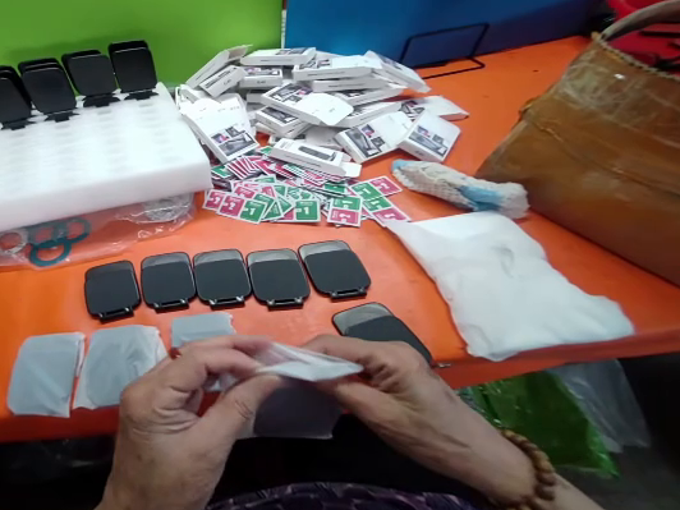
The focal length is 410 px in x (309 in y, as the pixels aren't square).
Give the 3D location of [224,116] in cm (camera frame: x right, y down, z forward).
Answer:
(-14.6, -24.7, 51.2)

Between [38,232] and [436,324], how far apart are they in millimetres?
477

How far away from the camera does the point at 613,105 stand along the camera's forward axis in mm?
408

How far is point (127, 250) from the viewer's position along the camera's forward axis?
0.456 m

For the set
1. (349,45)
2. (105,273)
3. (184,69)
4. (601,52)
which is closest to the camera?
(601,52)

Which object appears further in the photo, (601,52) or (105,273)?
(105,273)

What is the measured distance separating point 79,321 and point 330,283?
27.2 cm

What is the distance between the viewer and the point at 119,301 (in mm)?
417

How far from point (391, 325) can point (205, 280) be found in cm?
19.0

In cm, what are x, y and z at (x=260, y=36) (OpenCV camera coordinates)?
(-10.6, -45.0, 57.1)

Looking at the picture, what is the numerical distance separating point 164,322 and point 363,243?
0.251 metres

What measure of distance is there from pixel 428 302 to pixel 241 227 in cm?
22.0

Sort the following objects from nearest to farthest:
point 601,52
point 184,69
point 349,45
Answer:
point 601,52 → point 184,69 → point 349,45

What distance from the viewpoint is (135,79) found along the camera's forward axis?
0.488 meters

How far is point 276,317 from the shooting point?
0.445m

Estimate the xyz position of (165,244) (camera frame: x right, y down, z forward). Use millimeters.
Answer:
(-205, -10, 469)

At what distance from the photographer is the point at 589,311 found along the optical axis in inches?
18.81

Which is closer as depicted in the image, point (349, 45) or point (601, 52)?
point (601, 52)

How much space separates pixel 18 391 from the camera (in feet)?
1.129

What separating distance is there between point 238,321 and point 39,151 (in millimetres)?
371

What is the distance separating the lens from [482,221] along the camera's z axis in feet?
1.772

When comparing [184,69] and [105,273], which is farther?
[184,69]

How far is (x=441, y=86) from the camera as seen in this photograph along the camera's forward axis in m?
0.961
